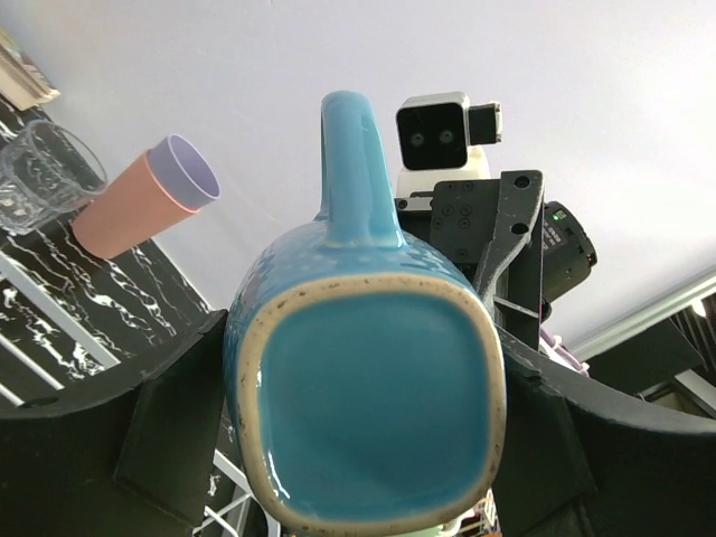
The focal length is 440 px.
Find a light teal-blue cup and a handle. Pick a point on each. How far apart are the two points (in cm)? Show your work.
Light teal-blue cup: at (364, 371), depth: about 8.1 cm
Handle: at (356, 201), depth: about 10.0 cm
Offset in the image plane: about 3.5 cm
Depth offset = 10.0 - 8.1 = 1.9 cm
Total distance = sqrt(offset in the image plane^2 + depth offset^2) = sqrt(3.5^2 + 1.9^2) = 4.0 cm
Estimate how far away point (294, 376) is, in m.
0.080
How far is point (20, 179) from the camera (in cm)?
41.0
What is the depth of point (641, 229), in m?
0.753
